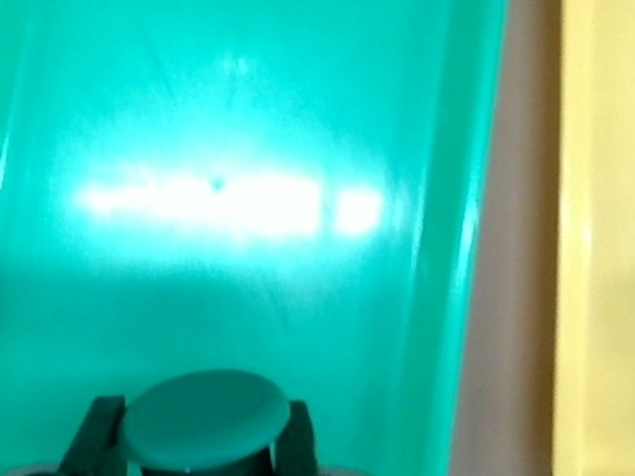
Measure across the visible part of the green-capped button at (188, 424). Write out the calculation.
Real size ~ 3.8 cm
Edge pixels: (123, 441), (286, 400)
Size in pixels = sqrt((286 - 123)**2 + (441 - 400)**2) = 168 px
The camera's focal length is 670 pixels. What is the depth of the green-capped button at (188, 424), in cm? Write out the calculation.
Distance from the camera = focal length * real size / size in pixels = 670 * 3.8 / 168 = 15.2 cm
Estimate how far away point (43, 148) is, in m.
0.33
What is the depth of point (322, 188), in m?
0.34
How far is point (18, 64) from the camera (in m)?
0.33
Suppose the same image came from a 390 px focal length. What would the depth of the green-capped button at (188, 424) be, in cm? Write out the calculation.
Distance from the camera = focal length * real size / size in pixels = 390 * 3.8 / 168 = 8.8 cm
